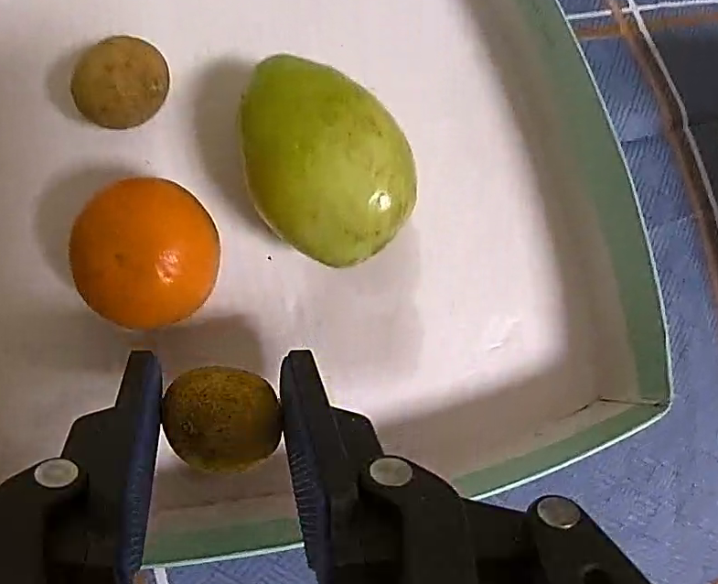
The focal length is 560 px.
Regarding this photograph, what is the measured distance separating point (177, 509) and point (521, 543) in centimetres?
9.3

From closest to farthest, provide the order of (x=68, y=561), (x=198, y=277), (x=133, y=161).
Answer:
1. (x=68, y=561)
2. (x=198, y=277)
3. (x=133, y=161)

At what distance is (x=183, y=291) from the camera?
4.57 inches

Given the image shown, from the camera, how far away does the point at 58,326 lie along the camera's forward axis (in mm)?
133

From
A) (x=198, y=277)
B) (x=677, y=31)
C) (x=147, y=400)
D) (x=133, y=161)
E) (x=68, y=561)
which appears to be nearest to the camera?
(x=68, y=561)

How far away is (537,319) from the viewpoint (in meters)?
0.153

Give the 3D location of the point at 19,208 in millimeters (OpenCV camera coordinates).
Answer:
(-94, -22, 134)

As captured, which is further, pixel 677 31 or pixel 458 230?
pixel 677 31

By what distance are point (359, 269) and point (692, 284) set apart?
116mm

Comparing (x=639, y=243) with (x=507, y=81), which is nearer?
(x=639, y=243)

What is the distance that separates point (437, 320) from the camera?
0.149 m

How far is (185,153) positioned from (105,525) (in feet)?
0.342

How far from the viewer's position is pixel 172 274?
4.47 inches

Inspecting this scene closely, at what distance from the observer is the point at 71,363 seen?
0.437 feet

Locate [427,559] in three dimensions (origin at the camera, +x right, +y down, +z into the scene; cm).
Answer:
(1.1, 3.4, 6.7)

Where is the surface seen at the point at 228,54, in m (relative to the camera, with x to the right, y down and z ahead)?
(-0.036, -0.068, 0.148)

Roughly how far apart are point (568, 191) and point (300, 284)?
81 mm

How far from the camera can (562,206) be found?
155mm

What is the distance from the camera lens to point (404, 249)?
0.490ft

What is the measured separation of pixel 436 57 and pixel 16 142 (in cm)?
12.8

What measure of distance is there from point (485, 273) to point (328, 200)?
0.189 ft

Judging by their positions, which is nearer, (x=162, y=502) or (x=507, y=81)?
(x=162, y=502)

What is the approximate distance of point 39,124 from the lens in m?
0.137
